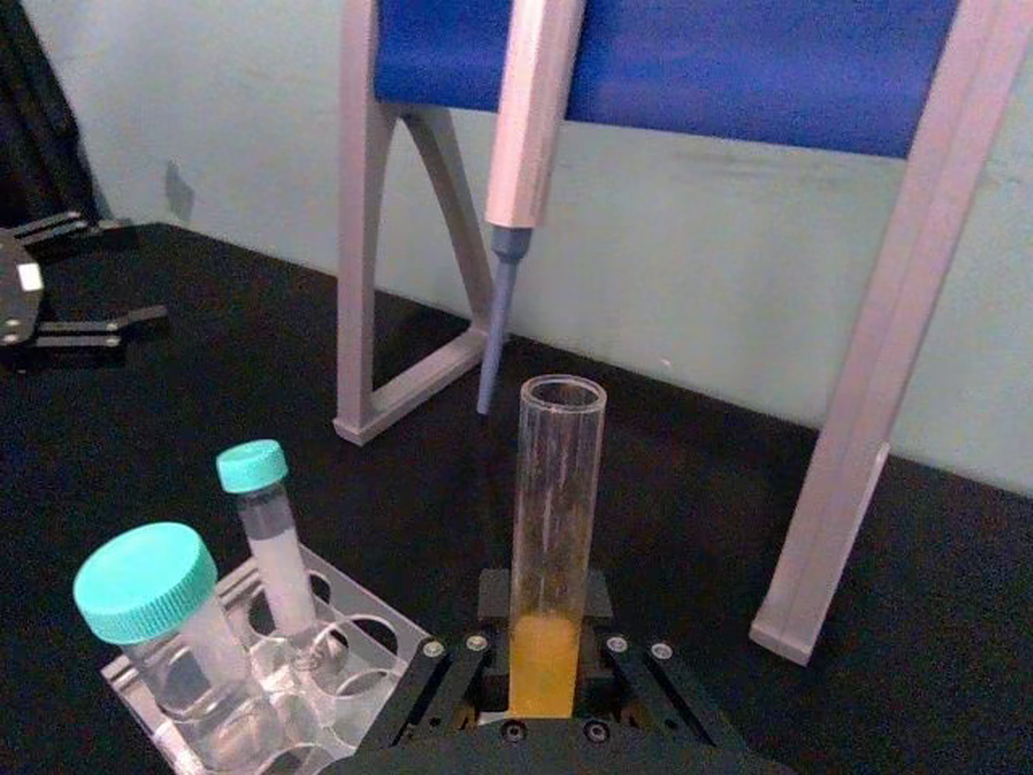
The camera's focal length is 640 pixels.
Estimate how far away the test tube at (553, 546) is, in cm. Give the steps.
Real size ≈ 1.5 cm
Endpoints: (514, 543), (588, 549)
Size in pixels = √((588 - 514)² + (549 - 543)²) = 74 px
Distance from the camera = focal length · real size / size in pixels = 640 · 1.5 / 74 = 13.0 cm
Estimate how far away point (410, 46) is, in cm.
31.6
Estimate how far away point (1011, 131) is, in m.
0.288
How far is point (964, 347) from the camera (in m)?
0.340
